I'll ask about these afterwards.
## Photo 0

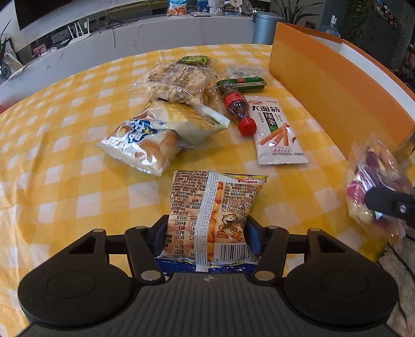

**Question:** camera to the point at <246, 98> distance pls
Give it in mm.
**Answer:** That's 273 millimetres.

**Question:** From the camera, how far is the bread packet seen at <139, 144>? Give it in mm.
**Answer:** Roughly 173 millimetres.

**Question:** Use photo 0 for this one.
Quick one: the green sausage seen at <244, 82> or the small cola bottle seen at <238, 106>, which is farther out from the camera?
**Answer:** The green sausage is further.

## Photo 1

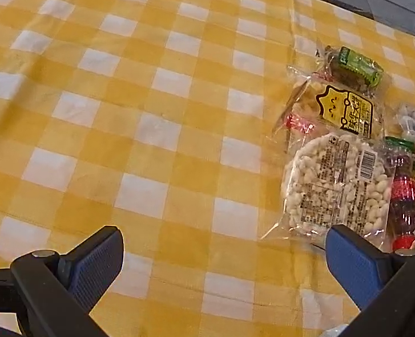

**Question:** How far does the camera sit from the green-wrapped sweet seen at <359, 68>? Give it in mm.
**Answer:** About 373 millimetres from the camera.

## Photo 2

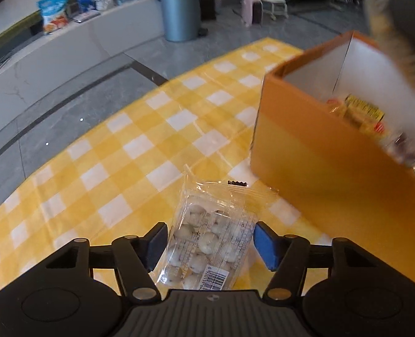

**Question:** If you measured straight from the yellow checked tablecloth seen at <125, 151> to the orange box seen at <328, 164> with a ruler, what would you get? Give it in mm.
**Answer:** About 178 millimetres.

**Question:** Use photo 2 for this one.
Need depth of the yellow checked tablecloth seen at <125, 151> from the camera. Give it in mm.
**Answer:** Its depth is about 216 millimetres.

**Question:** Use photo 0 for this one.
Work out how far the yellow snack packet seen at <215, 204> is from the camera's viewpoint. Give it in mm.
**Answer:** That's 133 millimetres.

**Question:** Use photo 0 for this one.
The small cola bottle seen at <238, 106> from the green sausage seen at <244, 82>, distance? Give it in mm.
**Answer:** That's roughly 74 millimetres.

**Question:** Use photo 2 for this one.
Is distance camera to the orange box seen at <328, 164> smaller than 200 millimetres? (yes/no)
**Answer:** yes

